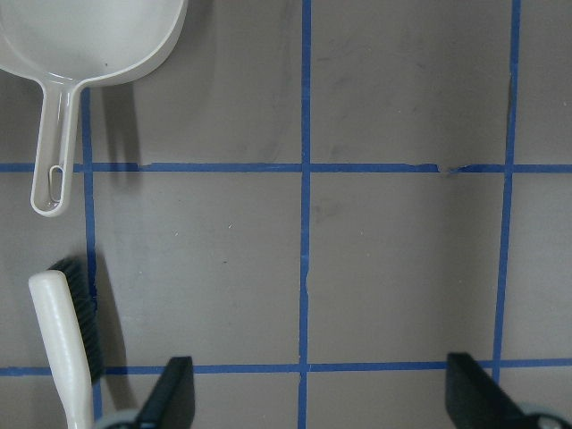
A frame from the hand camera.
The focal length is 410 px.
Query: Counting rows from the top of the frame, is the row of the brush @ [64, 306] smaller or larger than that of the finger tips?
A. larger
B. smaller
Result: B
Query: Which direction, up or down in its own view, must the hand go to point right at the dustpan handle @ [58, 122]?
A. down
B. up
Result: B
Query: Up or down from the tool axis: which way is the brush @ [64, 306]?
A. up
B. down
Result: B
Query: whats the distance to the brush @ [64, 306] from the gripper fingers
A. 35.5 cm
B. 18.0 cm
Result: A
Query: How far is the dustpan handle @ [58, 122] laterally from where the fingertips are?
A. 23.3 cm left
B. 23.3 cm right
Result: A
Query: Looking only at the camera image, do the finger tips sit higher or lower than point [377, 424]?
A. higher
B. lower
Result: A
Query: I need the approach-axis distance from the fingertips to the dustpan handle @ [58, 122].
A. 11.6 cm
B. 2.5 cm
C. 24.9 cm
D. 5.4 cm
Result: C
